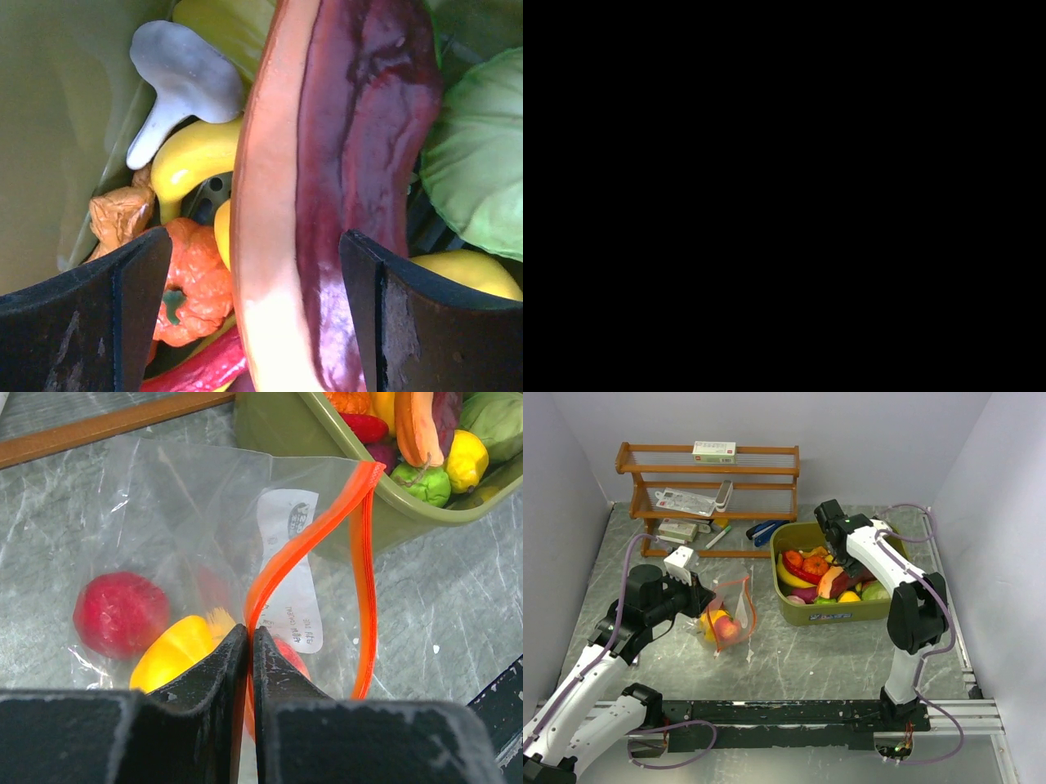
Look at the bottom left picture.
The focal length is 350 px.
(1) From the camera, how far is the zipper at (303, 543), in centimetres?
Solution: About 13.8 centimetres.
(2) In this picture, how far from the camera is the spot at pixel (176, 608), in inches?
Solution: About 13.7 inches.
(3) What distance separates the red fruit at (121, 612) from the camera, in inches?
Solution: About 11.1 inches.
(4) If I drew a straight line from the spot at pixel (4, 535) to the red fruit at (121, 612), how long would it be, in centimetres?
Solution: About 15.2 centimetres.
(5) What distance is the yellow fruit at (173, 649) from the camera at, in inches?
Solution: About 10.8 inches.
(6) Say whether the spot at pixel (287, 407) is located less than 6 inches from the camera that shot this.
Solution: No.
